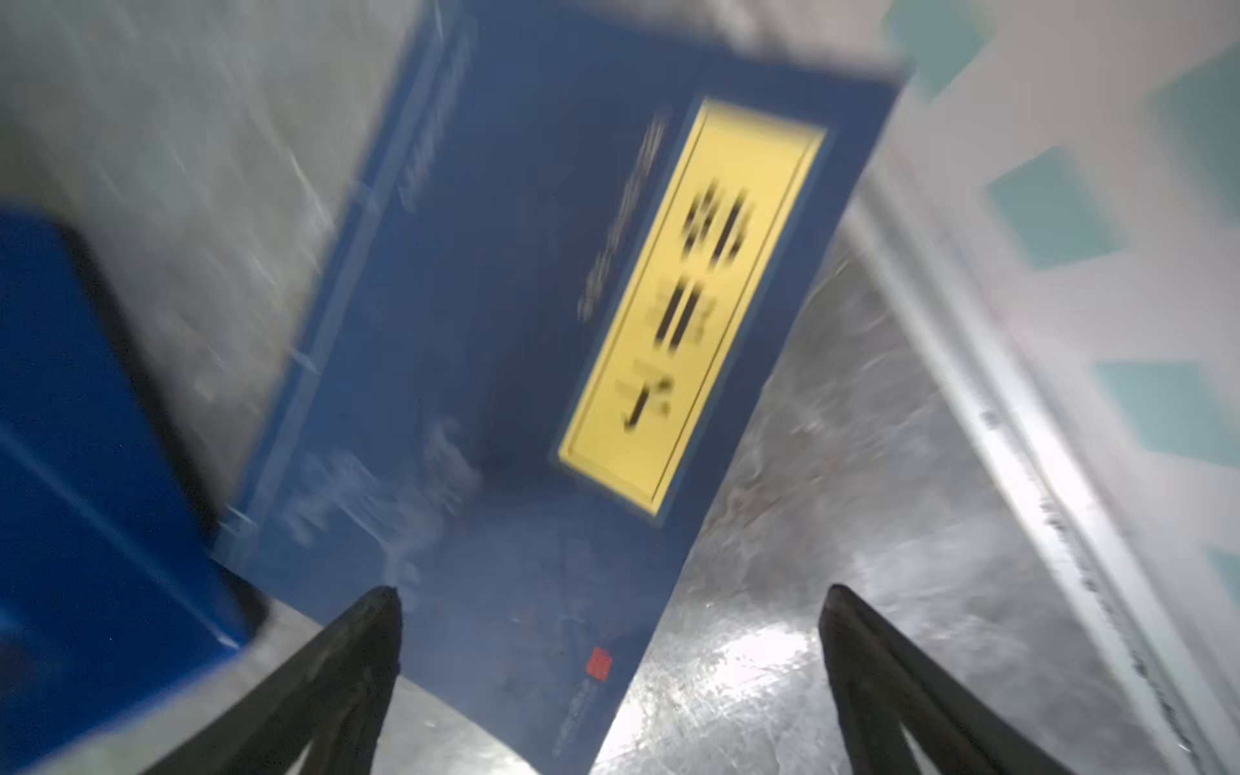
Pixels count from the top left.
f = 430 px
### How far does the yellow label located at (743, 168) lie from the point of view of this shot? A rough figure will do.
0.11 meters.

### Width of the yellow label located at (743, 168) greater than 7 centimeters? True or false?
False.

